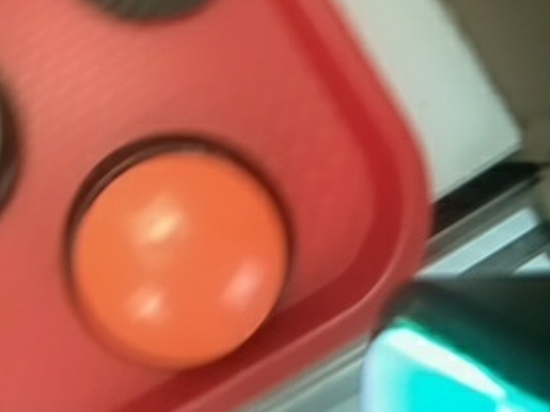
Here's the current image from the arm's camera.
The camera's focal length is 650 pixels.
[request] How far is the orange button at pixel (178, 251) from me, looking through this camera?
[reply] 22.1 cm
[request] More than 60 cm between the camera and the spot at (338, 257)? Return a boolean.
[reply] False
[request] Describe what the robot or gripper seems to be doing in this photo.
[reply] The gripper seems to be moving in close to a red panel or tray with round openings.
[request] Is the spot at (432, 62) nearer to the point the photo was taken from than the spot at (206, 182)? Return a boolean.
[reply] False
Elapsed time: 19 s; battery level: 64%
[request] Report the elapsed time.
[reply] The elapsed time is 19 seconds.
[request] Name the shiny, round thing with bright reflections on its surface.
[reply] An orange ball or dome-shaped button
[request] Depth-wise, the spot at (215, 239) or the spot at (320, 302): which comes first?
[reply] The spot at (215, 239)
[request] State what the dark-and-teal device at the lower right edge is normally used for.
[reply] Gripping or handling objects
